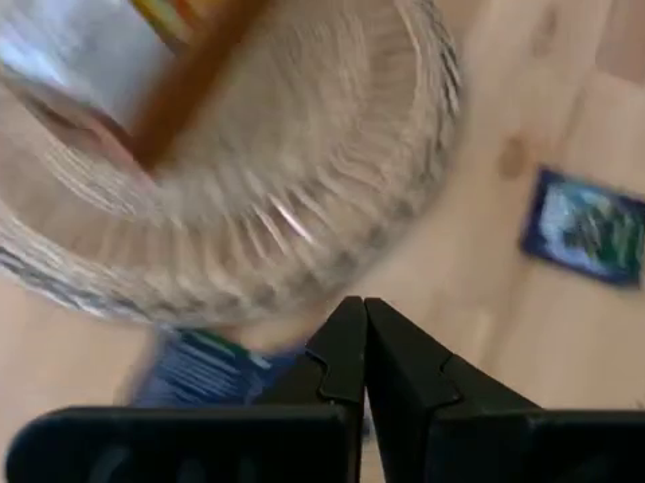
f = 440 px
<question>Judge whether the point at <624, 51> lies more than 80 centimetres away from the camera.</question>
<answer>No.</answer>
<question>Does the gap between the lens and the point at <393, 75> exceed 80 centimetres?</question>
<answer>No.</answer>
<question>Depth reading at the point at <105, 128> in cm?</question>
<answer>26.1 centimetres.</answer>
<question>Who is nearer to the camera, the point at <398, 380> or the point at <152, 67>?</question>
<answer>The point at <398, 380>.</answer>
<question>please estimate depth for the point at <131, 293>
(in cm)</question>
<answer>27.3 centimetres.</answer>
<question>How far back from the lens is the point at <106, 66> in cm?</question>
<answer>25.0 centimetres.</answer>
